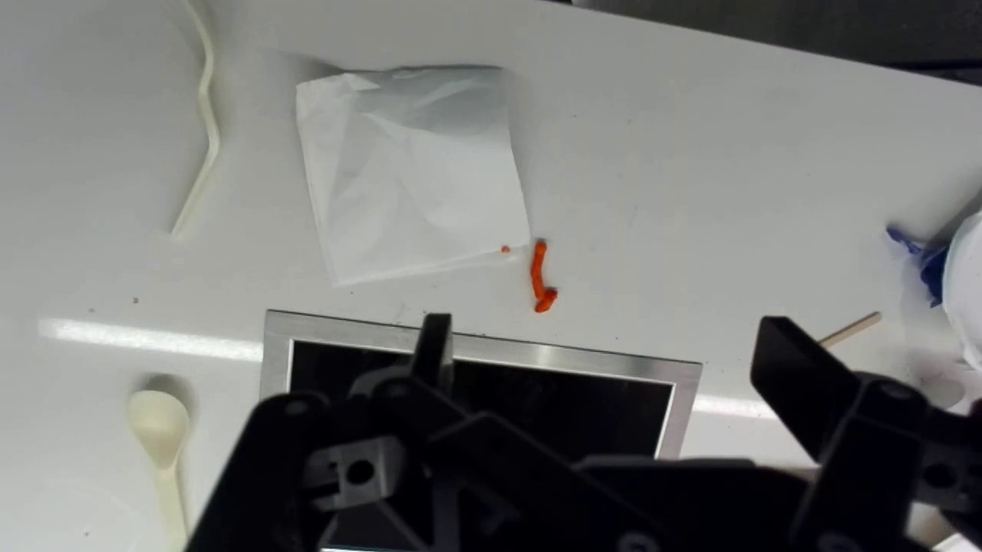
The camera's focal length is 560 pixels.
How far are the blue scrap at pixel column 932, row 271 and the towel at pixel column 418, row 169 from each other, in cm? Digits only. 34.0
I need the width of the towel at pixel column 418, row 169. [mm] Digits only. 122
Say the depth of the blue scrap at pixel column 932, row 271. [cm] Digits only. 37.0
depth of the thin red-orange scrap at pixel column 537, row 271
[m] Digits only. 0.354
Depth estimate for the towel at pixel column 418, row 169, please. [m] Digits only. 0.333
